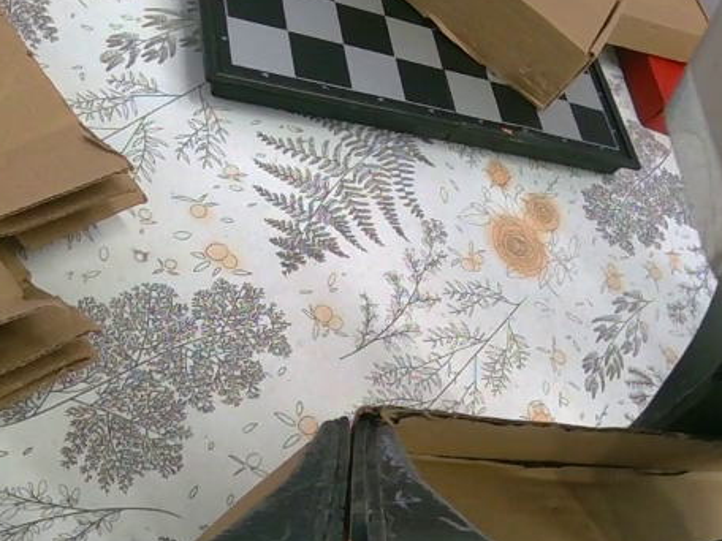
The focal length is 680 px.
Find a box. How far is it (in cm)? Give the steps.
Pixel: (654, 75)
Edges: (636, 113), (653, 55)
Size in pixels = √((653 - 636)² + (113 - 55)²) = 60 px
True size ≈ 5.0 cm
Depth = focal length · true size / size in pixels = 680 · 5.0 / 60 = 56.7 cm
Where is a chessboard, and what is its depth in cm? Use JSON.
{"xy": [323, 51], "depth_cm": 39.5}
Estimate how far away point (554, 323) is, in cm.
41.4
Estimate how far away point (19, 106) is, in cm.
28.3
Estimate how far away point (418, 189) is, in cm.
41.2
